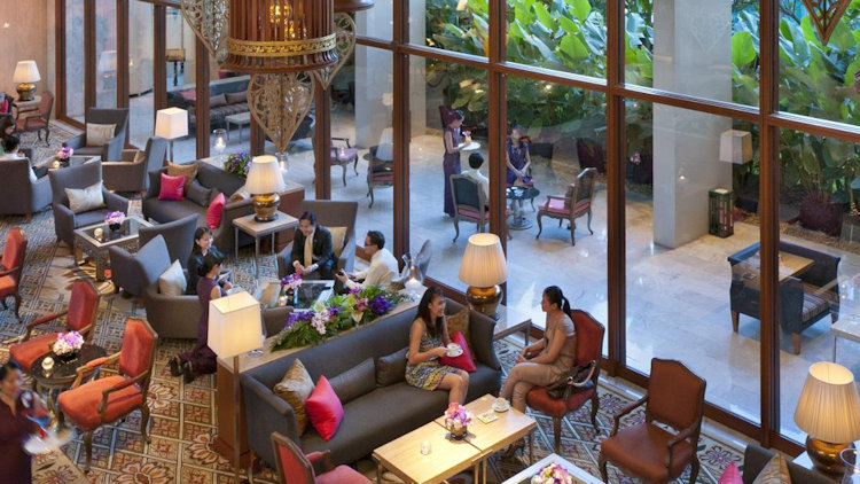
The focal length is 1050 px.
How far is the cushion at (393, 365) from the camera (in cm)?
878.1
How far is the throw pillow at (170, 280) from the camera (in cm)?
1046.9
